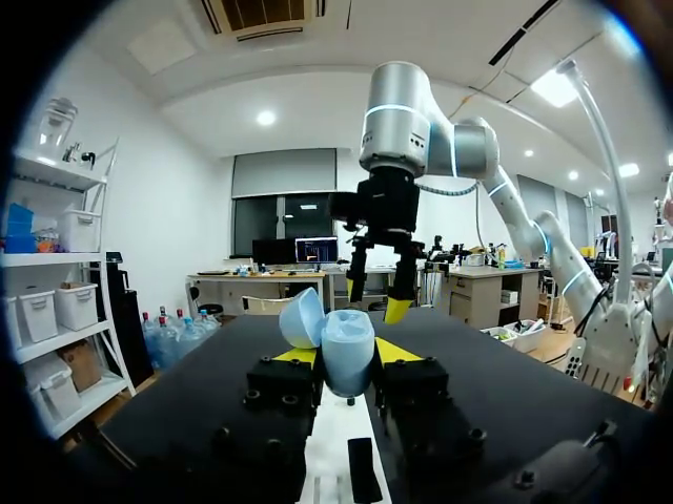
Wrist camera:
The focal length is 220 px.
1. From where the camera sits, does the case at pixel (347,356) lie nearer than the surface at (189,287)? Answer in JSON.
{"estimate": true}
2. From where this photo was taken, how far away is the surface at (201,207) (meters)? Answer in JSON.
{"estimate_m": 2.45}
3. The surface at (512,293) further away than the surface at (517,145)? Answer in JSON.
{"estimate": false}
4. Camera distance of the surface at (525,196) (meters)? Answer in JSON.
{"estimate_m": 3.06}
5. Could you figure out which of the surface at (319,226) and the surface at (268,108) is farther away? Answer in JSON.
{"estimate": "surface at (319,226)"}
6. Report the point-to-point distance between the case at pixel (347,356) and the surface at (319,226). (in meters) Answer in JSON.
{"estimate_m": 3.06}
